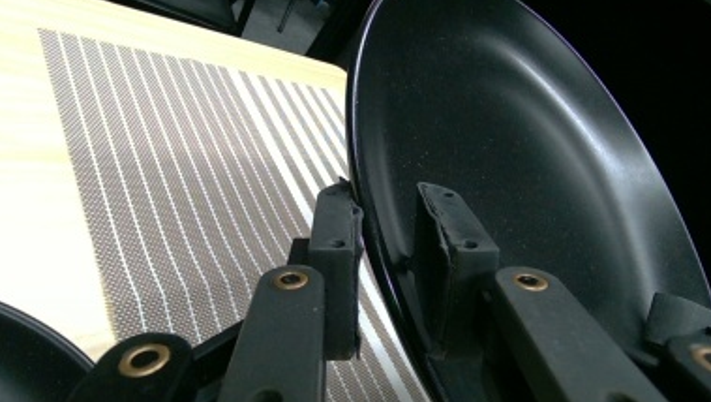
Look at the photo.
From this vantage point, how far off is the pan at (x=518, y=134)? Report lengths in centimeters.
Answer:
21
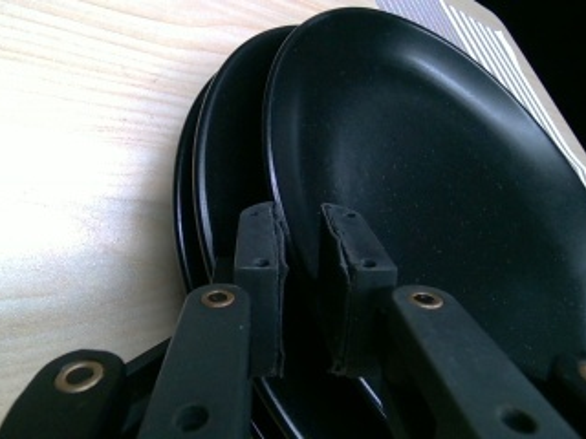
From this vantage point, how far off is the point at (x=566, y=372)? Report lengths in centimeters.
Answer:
6
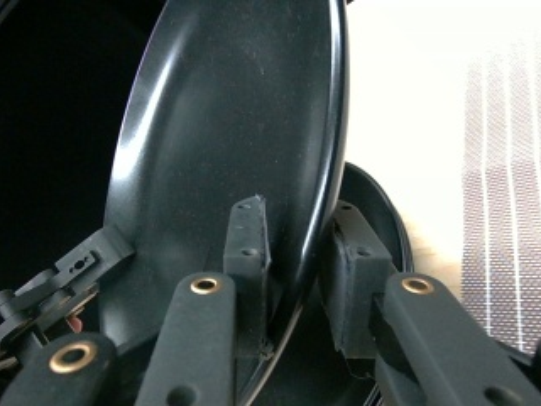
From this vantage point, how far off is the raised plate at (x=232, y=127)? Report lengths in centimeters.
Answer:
18
